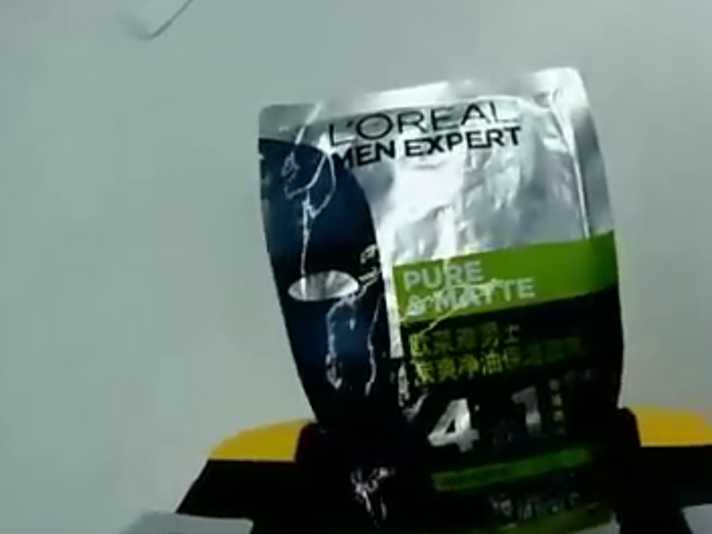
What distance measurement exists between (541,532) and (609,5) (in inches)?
8.37

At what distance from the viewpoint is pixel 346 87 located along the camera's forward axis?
15.8 centimetres

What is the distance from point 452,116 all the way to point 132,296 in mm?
146

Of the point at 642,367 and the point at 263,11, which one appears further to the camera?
the point at 263,11

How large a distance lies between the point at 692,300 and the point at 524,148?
0.080 meters

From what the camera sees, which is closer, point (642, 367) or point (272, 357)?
point (642, 367)

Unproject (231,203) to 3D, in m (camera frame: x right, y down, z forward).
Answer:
(-0.048, -0.023, 0.159)

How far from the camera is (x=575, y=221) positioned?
124mm

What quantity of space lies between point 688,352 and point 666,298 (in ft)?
0.069

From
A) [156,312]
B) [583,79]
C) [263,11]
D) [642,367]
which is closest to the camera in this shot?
[642,367]

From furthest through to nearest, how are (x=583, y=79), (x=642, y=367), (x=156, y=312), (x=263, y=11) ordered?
(x=263, y=11)
(x=156, y=312)
(x=583, y=79)
(x=642, y=367)

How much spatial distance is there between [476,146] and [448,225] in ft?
0.098

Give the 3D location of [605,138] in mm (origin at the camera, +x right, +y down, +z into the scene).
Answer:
(88, -45, 129)

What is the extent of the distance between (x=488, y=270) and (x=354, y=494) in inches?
3.27

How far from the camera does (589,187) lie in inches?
4.95

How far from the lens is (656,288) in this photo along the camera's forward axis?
11.5cm

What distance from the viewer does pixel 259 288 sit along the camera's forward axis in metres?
0.149

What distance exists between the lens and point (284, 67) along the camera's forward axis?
0.550 feet

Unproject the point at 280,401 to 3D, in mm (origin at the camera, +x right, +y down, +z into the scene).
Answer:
(-27, 45, 139)

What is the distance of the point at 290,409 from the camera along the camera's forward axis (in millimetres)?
138

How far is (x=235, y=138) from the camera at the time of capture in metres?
0.165

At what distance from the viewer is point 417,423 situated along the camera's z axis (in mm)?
123

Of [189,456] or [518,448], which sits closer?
[518,448]
